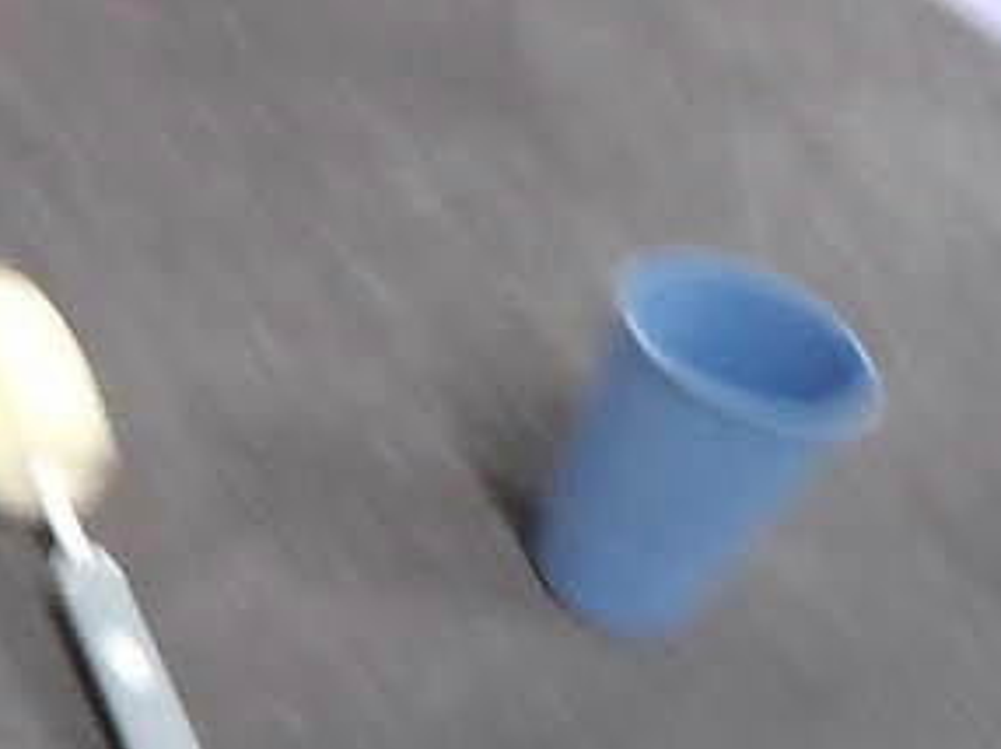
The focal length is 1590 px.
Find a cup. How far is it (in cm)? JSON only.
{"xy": [680, 477], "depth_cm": 46.9}
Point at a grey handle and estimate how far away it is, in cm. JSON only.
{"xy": [145, 712], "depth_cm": 44.2}
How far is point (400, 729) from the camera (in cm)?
48.0
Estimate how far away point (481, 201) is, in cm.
71.6
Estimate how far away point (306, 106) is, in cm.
73.7
